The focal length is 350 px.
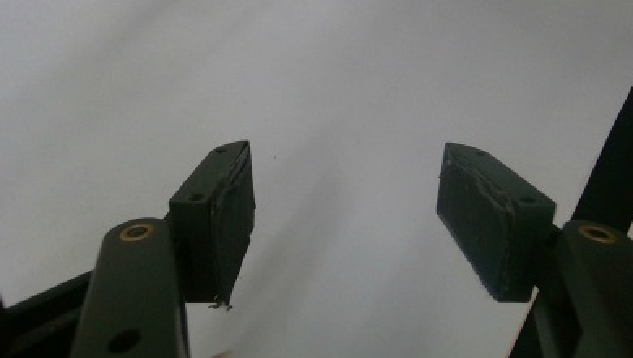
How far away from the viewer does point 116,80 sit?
6.74 inches

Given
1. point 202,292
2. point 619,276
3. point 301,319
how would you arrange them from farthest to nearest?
point 301,319
point 202,292
point 619,276

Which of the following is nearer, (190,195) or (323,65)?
(190,195)

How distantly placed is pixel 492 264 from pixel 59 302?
3.63 inches

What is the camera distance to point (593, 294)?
2.22 inches

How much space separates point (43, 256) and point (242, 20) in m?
0.145

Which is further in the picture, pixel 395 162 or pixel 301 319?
pixel 395 162

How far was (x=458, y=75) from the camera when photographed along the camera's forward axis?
19.8cm

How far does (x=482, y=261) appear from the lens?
0.089 metres

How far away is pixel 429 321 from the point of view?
15.4 cm

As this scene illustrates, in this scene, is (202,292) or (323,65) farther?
(323,65)

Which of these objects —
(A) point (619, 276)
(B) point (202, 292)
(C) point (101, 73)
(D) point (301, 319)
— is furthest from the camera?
(C) point (101, 73)

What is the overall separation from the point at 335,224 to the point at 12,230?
133 mm

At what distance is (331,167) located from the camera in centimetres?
17.1

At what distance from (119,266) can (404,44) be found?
186 millimetres

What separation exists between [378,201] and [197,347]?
0.325ft

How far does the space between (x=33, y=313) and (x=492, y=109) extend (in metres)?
0.208

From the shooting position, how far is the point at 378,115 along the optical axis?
18.3 cm

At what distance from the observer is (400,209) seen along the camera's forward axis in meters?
0.168

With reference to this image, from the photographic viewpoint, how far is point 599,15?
229mm

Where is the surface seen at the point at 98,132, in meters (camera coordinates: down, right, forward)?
(-0.022, -0.100, 0.162)

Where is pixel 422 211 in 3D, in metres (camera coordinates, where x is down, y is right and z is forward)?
(0.016, 0.052, 0.170)

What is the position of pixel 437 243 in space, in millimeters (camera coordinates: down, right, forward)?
(31, 57, 166)
